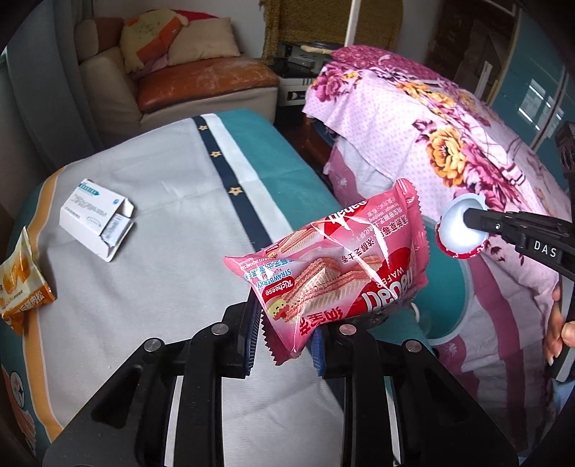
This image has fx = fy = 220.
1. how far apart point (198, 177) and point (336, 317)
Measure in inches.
Straight line: 9.8in.
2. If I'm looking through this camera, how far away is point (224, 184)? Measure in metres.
Somewhere near 0.263m.
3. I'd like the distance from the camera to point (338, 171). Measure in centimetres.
Its depth is about 65.5cm.
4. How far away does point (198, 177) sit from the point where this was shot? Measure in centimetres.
Maybe 26.8cm.
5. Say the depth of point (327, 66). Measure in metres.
It's 0.529m away.
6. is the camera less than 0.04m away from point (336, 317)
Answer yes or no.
no
